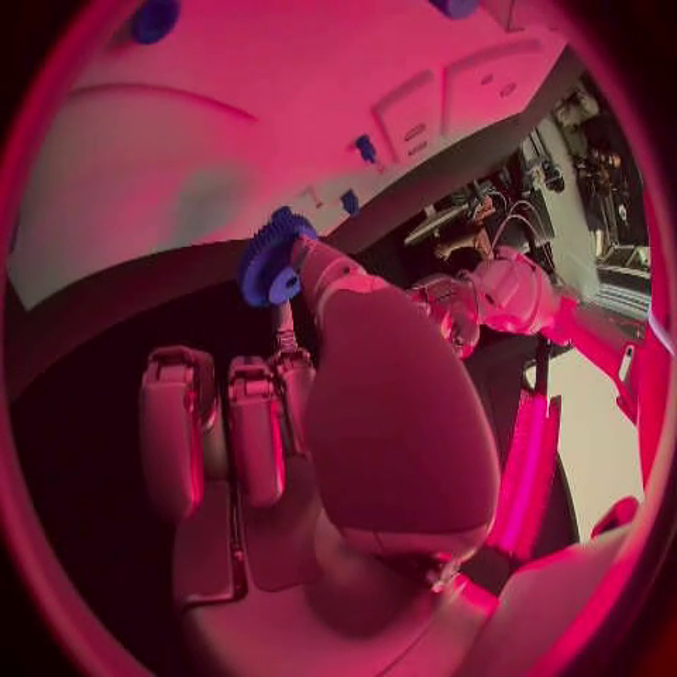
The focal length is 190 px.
- Let me know the depth of point (274, 188). Report lengths in centimetres. A rough figure will do. Just the number.
= 14
- which one is more distant point (222, 164) or point (325, 212)
= point (325, 212)
- If I'm looking through this camera, how far away is point (184, 237) (centimetres)? A rough figure will do. Just the number.
= 12
